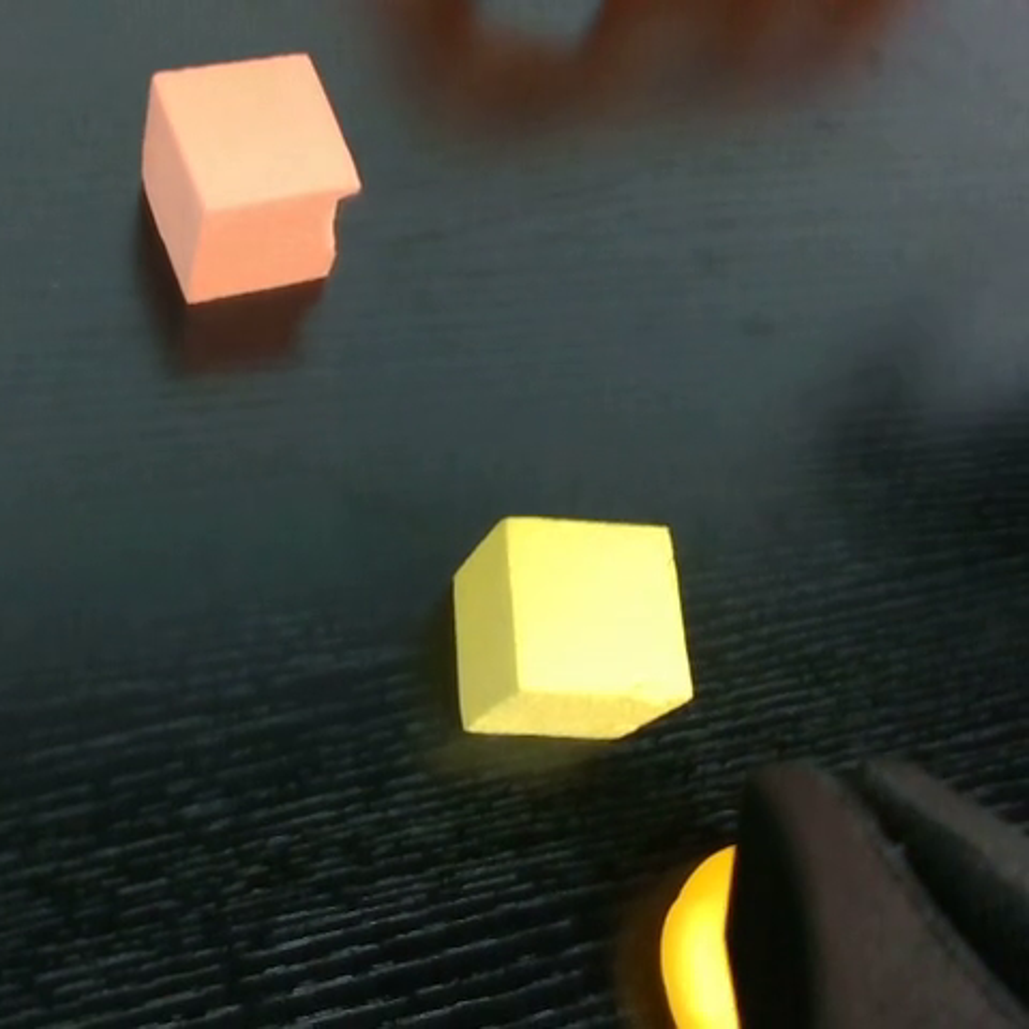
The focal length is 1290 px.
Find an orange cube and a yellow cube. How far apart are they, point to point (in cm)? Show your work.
Orange cube: at (241, 174), depth ≈ 28.5 cm
Yellow cube: at (573, 627), depth ≈ 25.7 cm
Offset across the image ≈ 11.9 cm
Depth offset = 28.5 - 25.7 = 2.8 cm
Total distance = sqrt(offset across the image^2 + depth offset^2) = sqrt(11.9^2 + 2.8^2) = 12.2 cm
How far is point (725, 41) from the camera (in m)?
0.39
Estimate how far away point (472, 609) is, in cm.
28.0
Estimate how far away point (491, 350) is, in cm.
32.6
